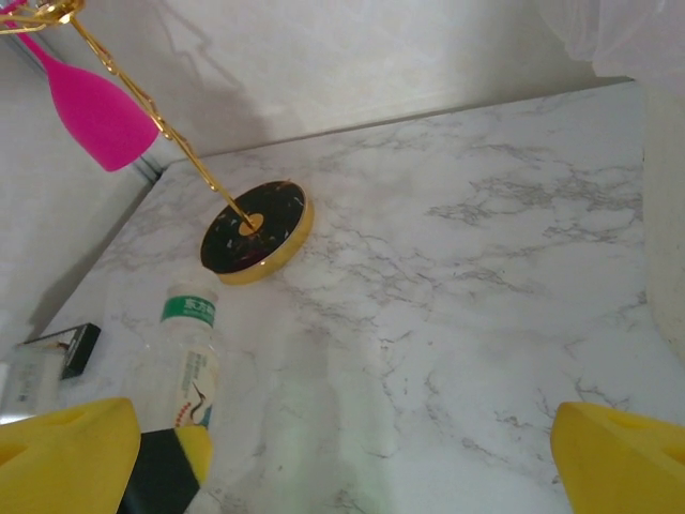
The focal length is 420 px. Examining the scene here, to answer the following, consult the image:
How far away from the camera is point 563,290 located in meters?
0.319

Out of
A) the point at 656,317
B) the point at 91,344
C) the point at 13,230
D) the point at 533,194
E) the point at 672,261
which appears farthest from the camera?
the point at 13,230

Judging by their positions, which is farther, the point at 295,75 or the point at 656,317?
the point at 295,75

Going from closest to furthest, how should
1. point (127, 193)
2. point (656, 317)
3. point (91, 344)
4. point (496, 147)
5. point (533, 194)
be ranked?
1. point (656, 317)
2. point (533, 194)
3. point (496, 147)
4. point (91, 344)
5. point (127, 193)

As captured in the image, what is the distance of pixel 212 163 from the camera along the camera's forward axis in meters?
0.724

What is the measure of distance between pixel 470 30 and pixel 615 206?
0.795ft

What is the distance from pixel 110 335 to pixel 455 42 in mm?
544

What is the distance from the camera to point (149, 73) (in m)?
0.640

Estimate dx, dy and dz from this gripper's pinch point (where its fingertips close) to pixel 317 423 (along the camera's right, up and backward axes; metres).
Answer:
(-0.021, -0.095, -0.245)

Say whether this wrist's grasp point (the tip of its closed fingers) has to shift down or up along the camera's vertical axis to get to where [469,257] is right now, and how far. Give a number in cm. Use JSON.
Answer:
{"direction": "up", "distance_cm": 3.9}

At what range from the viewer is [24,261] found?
66.2 cm

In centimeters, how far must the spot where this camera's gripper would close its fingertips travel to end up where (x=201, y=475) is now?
18.8

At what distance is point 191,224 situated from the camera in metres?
0.625

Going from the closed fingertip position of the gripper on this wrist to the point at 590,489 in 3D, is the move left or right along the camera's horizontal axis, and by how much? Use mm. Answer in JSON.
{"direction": "right", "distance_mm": 47}

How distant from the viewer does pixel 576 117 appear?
425 mm

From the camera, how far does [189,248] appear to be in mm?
584

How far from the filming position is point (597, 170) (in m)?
0.373

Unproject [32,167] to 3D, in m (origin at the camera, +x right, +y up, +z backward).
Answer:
(-0.497, 0.149, -0.669)

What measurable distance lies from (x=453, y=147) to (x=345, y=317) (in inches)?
9.25

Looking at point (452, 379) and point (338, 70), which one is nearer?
point (452, 379)

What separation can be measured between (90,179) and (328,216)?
511 millimetres

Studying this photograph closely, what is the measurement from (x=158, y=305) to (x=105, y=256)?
224 mm

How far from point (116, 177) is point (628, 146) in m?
0.802

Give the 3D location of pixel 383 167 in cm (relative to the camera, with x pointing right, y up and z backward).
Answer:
(5.0, 11.2, -51.0)

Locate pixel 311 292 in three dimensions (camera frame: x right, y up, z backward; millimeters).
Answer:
(-31, -33, -431)

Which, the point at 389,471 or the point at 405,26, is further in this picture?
the point at 405,26

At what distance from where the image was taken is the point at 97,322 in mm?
569
